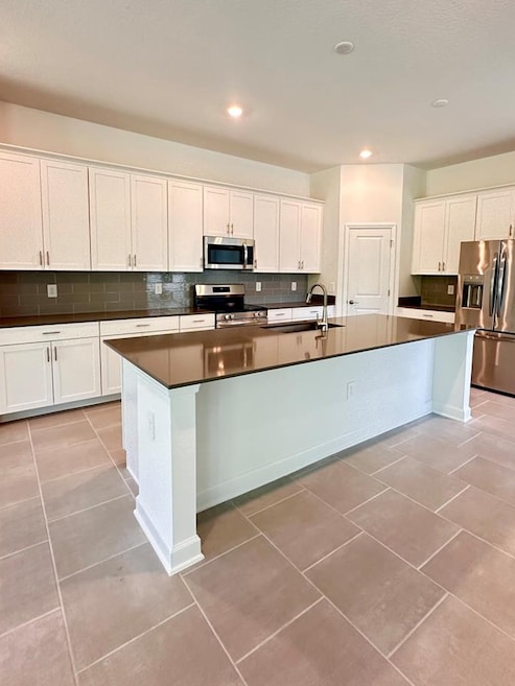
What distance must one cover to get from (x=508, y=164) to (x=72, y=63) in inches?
196

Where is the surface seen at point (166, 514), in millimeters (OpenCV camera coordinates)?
(-423, 784, 1777)

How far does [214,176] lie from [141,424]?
3702 mm

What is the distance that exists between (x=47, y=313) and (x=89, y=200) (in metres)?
1.24

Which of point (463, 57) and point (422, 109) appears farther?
point (422, 109)

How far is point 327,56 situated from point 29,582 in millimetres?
3488

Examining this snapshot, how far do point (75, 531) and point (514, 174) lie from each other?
225 inches

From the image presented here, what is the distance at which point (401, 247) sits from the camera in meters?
4.89

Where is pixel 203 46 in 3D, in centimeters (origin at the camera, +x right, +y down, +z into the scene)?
(-37, -205, 223)

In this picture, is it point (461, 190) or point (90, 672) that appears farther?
point (461, 190)

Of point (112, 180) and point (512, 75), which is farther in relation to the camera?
point (112, 180)

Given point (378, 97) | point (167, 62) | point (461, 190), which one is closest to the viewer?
point (167, 62)

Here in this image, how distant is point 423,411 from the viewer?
3408mm

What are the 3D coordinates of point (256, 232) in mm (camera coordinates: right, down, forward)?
(-11, -1546, 4705)

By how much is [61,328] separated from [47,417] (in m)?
0.83

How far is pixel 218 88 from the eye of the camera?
280 centimetres

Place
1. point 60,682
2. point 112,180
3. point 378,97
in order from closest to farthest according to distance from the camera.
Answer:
point 60,682, point 378,97, point 112,180

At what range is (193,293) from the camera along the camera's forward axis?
14.9ft

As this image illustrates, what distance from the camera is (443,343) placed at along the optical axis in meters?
3.30

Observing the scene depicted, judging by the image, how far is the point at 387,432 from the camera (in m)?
3.08

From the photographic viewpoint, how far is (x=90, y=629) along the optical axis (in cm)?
150

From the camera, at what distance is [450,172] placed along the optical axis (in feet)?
16.0

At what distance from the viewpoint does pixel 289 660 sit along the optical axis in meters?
1.38
